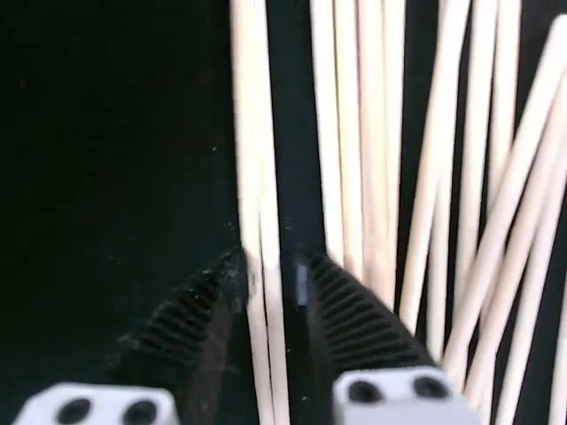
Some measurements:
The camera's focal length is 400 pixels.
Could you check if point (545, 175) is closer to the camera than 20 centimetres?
Yes
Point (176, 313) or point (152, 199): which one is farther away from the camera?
Point (152, 199)
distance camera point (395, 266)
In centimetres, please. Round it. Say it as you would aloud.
Thirteen centimetres
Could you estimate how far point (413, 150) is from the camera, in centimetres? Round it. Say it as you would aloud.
Twelve centimetres
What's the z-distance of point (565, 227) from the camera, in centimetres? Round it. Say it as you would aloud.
Thirteen centimetres
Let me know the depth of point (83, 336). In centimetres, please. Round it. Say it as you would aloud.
Thirteen centimetres
